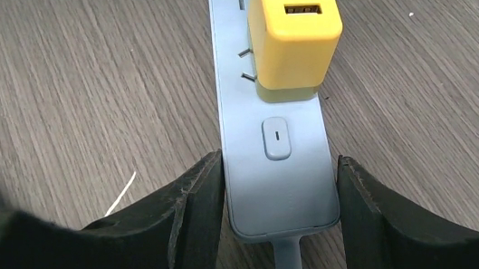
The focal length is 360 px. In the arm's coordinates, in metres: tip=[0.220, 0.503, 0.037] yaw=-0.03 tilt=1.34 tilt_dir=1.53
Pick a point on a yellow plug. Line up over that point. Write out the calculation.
Yellow plug: at (294, 24)
Going straight down, the gripper lands at: (282, 166)
Error right in the image ≈ 0.000 m
Error up in the image ≈ 0.027 m
Image right, in the arm's axes = (cos(yaw), sin(yaw)) = (cos(-0.03), sin(-0.03)) = (1.000, -0.030)
Image up, in the arm's axes = (-sin(yaw), cos(yaw)) = (0.030, 1.000)
Move = error right * image right + error up * image up = 0.000 * (1.000, -0.030) + 0.027 * (0.030, 1.000) = (0.001, 0.027) m
Goal = tip + move = (0.220, 0.503) + (0.001, 0.027) = (0.221, 0.530) m
Distance to move = sqrt(0.001^2 + 0.027^2) = 0.027 m
Lined up before the move (within 0.02 m)? 0.027 >= 0.02, so no
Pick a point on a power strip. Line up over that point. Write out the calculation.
Power strip: at (281, 187)
Going straight down, the gripper lands at: (282, 166)
Error right in the image ≈ -0.001 m
Error up in the image ≈ -0.012 m
Image right, in the arm's axes = (cos(yaw), sin(yaw)) = (cos(-0.03), sin(-0.03)) = (1.000, -0.030)
Image up, in the arm's axes = (-sin(yaw), cos(yaw)) = (0.030, 1.000)
Move = error right * image right + error up * image up = -0.001 * (1.000, -0.030) + (-0.012) * (0.030, 1.000) = (-0.001, -0.012) m
Goal = tip + move = (0.220, 0.503) + (-0.001, -0.012) = (0.219, 0.491) m
Distance to move = sqrt((-0.001)^2 + (-0.012)^2) = 0.012 m
Lined up before the move (within 0.02 m)? 0.012 < 0.02, so yes
